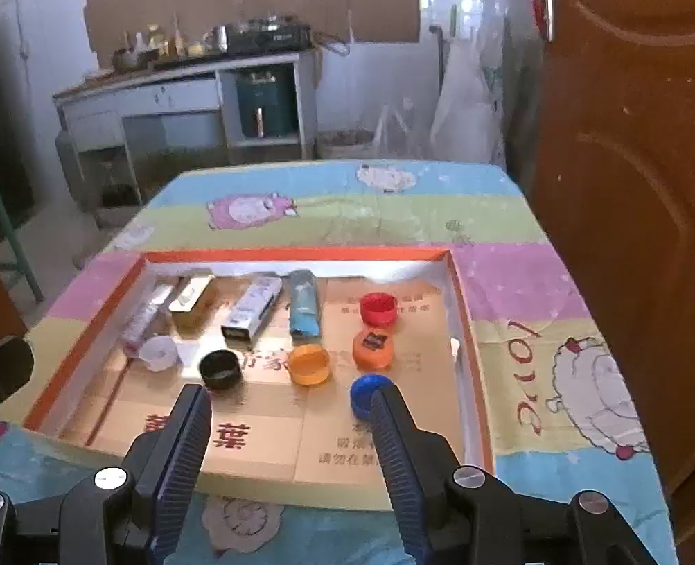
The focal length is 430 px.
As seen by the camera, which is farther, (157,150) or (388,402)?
(157,150)

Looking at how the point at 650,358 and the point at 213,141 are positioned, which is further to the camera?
the point at 213,141

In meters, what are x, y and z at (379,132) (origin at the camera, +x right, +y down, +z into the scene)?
(0.111, -0.485, 1.329)

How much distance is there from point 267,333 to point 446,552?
0.284 meters

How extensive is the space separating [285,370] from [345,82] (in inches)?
75.83

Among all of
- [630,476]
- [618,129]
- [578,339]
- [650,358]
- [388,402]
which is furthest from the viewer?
[618,129]

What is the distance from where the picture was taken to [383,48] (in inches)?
72.52

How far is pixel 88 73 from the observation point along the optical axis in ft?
5.530

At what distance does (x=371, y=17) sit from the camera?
1.790 meters

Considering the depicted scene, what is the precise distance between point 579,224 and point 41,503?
0.968 metres

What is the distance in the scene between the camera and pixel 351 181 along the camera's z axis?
1.972 ft

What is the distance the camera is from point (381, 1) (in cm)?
174.2

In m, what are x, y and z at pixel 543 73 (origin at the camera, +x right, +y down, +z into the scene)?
(0.506, -0.514, 0.902)

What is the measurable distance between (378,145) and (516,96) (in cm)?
63.8

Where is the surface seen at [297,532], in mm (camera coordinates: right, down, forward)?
(-24, 138, 207)

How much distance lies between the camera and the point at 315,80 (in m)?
1.907

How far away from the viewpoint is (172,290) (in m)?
0.371

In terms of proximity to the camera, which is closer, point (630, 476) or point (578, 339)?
point (630, 476)

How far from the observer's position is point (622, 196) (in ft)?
2.092

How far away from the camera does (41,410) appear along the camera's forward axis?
239mm

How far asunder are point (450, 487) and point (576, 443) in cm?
22.5

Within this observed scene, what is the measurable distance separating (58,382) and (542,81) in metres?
1.129

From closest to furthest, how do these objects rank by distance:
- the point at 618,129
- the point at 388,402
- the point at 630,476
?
the point at 388,402, the point at 630,476, the point at 618,129
